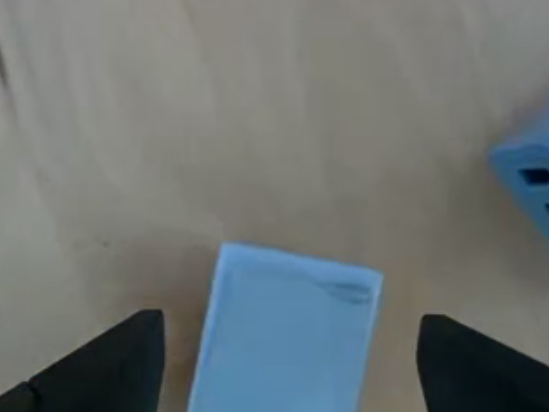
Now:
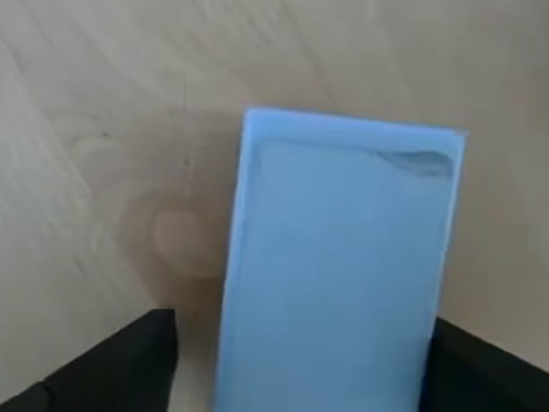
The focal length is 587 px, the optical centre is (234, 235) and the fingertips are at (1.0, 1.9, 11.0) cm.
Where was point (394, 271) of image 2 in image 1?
[326, 376]
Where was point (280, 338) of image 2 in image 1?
out of view
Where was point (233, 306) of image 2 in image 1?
[199, 403]
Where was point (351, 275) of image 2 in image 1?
[293, 378]
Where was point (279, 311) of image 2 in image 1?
[235, 404]
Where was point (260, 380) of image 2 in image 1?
out of view
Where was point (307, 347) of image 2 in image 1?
out of view
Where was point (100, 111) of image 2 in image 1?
[102, 226]
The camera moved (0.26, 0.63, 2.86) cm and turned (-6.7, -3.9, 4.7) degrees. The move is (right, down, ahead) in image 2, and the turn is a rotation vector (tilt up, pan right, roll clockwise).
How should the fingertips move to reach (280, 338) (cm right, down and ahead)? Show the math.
Same point in image 1: out of view, so can't triangulate
Depth by eye ≈ 9.2 cm
Right of the camera = (x − centre x) × depth / focal length = (280 − 234) × 9.2 / 587 = 0.7 cm
Down from the camera = (y − centre y) × depth / focal length = (338 − 235) × 9.2 / 587 = 1.6 cm
From the fingertips = (right, down, depth) − fingertips = (0.7, 1.6, 9.2) − (1.0, 1.9, 11.0) = (-0.3, -0.3, -1.8) cm
Would the fingertips close on that exact spot? yes
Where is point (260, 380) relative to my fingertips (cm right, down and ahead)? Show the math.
Same point in image 1: out of view, so can't triangulate
Depth by eye ≈ 9.3 cm
Right of the camera = (x − centre x) × depth / focal length = (260 − 234) × 9.3 / 587 = 0.4 cm
Down from the camera = (y − centre y) × depth / focal length = (380 − 235) × 9.3 / 587 = 2.3 cm
From the fingertips = (right, down, depth) − fingertips = (0.4, 2.3, 9.3) − (1.0, 1.9, 11.0) = (-0.6, 0.4, -1.7) cm
Would the fingertips close on that exact spot? yes
